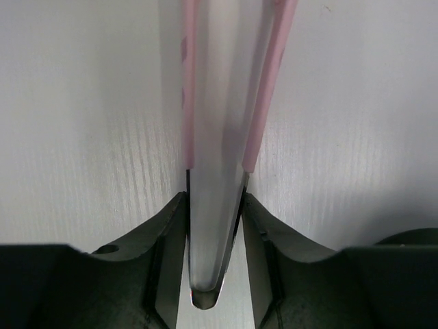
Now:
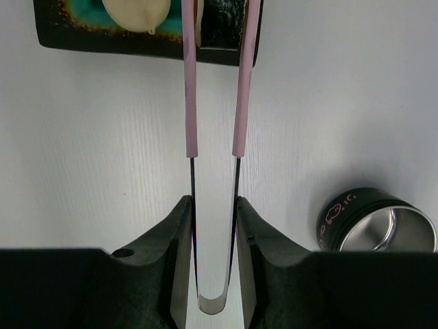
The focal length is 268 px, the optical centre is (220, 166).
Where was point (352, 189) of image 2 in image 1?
[402, 230]
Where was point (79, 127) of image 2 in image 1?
out of view
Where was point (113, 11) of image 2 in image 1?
out of view
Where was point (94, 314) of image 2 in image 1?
on the gripper
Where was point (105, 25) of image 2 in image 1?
out of view
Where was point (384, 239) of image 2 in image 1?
out of view
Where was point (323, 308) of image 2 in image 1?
on the gripper
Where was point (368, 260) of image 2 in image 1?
on the gripper
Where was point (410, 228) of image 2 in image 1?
out of view
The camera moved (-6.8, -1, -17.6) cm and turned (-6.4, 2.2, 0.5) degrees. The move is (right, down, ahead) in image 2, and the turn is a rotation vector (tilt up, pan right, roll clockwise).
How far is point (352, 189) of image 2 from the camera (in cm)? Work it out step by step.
Match in image 1: (402, 230)
Lens distortion: small
With the camera's turn undone = (402, 230) rotated by (6.4, -2.2, -0.5) degrees = (384, 196)
Parallax in x = 384 - 352 = 32 px
Pixels from centre = 384 - 220 = 164 px
Depth = (focal length × move right - pixels from centre × move ahead) / parallax = (268 × (-6.8) - 164 × (-17.6)) / 32 = (-1822.4 - (-2886.4)) / 32 = 1064 / 32 = 33.2 cm
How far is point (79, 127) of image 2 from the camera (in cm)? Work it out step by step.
Match in image 1: out of view, so can't triangulate
Depth ≈ 29.2 cm
